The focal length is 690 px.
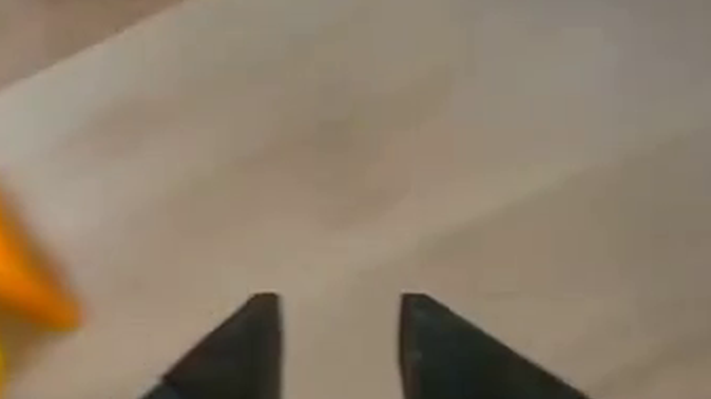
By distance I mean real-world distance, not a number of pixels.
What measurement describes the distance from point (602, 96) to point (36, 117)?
156 millimetres

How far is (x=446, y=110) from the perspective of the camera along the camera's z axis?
7.61 inches

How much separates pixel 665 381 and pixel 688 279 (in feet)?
0.111

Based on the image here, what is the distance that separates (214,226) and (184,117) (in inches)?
1.27

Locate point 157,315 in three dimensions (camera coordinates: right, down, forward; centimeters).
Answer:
(-5.9, 3.4, 19.7)

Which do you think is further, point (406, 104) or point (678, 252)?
point (678, 252)

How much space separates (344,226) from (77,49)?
88 mm

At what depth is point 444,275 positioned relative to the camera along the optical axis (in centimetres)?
20.5

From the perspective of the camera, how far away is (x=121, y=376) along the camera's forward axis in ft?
0.657

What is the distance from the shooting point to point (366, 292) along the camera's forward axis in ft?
0.668

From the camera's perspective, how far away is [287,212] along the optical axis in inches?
7.66

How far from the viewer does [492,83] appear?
0.633ft

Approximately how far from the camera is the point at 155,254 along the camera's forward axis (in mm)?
192

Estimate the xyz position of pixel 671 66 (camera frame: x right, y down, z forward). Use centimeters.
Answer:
(8.7, -3.7, 19.9)

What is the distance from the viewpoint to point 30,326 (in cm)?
19.2

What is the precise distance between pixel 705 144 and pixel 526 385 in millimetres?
158

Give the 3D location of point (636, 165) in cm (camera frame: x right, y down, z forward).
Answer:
(7.9, -0.9, 20.5)

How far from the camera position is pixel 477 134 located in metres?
0.196

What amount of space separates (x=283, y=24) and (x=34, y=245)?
3.71 inches

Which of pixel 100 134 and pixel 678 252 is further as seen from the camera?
pixel 678 252
